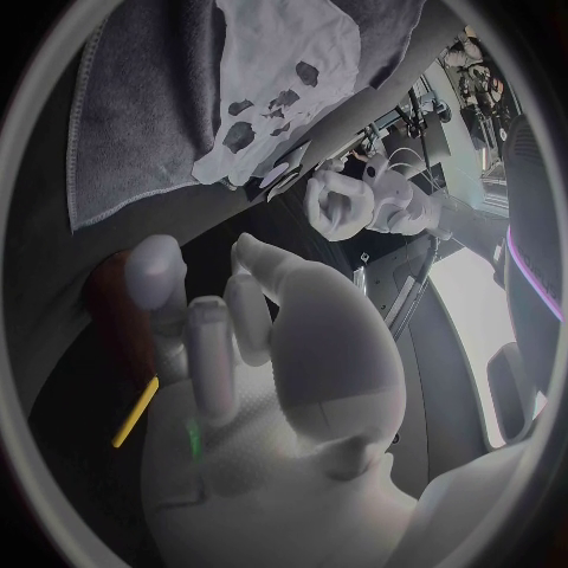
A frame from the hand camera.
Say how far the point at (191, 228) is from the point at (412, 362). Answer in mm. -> ~1929 millimetres
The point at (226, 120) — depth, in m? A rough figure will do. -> ~0.12 metres
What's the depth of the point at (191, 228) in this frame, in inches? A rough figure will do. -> ~12 inches
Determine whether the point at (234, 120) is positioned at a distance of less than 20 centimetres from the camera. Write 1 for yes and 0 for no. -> 1
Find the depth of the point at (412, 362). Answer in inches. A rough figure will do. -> ~48 inches
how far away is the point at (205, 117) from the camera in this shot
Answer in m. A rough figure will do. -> ~0.10 metres
